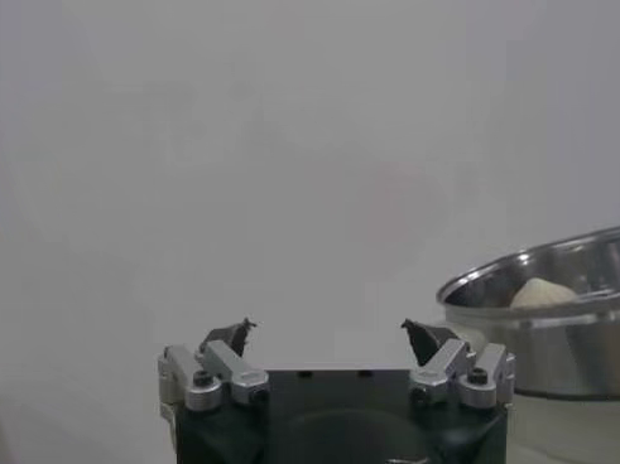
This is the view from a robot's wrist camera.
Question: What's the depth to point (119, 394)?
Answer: Approximately 0.647 meters.

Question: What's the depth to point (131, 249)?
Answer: Approximately 0.645 meters.

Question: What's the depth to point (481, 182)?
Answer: Approximately 0.703 meters.

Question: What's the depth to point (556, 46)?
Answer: Approximately 0.718 meters.

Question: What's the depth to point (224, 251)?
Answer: Approximately 0.659 meters.

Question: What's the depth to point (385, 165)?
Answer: Approximately 0.682 meters.

